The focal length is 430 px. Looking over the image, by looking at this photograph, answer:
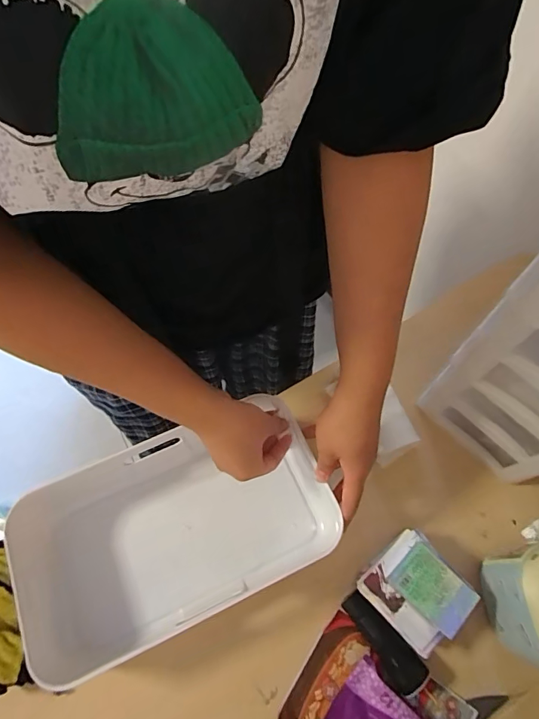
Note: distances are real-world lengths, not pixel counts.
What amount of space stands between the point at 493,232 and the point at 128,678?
747 mm

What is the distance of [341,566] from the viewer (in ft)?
1.555

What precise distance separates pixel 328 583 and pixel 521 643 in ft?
0.596

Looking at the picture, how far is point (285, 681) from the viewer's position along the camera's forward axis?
42.8 cm

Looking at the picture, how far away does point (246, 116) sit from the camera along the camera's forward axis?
210 mm

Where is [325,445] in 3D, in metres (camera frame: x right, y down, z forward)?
(0.051, 0.079, 0.394)

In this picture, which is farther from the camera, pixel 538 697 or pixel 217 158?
pixel 538 697

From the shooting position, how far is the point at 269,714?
0.419 meters

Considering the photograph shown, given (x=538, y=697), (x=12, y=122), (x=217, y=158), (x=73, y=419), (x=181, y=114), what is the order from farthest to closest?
(x=73, y=419) → (x=538, y=697) → (x=217, y=158) → (x=181, y=114) → (x=12, y=122)

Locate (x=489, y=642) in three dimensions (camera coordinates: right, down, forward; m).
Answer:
(0.223, 0.287, 0.436)

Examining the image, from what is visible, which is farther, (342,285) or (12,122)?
(342,285)

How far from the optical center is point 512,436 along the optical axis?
45.5 cm

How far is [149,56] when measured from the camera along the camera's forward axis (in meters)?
0.178

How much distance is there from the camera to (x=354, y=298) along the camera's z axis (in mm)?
344

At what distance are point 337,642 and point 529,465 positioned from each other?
271mm

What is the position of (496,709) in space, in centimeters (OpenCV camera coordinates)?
(22.1, 34.0, 41.8)

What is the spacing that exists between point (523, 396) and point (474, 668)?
0.913ft

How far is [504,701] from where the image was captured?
0.418 meters

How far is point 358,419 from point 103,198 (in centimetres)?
26.0

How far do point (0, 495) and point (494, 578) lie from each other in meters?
1.221

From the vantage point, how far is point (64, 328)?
314mm

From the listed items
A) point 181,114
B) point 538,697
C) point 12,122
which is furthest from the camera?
point 538,697

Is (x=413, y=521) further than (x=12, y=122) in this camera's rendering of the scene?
Yes
